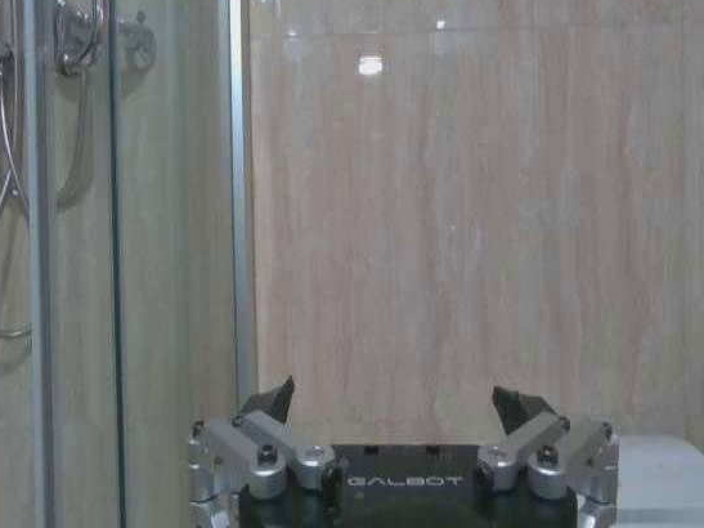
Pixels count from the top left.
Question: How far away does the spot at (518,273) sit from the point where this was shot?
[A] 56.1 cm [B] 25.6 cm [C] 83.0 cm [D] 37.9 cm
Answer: C

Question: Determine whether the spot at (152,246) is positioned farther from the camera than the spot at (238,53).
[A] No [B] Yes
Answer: A

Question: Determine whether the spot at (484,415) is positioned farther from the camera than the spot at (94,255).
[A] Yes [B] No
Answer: A

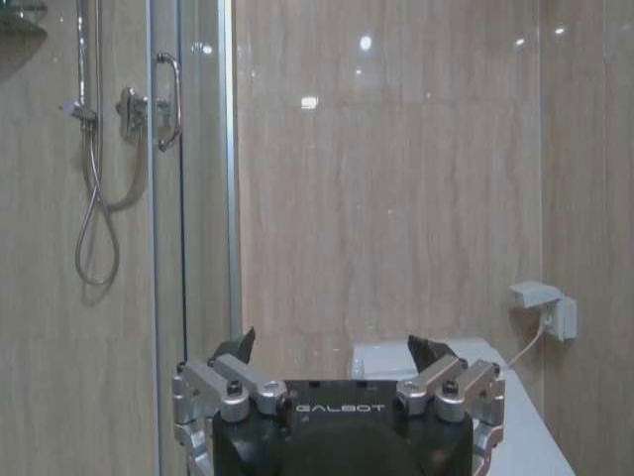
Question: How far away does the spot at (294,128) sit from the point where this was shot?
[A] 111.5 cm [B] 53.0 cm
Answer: A

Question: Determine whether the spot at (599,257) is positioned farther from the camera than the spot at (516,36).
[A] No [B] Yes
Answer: A

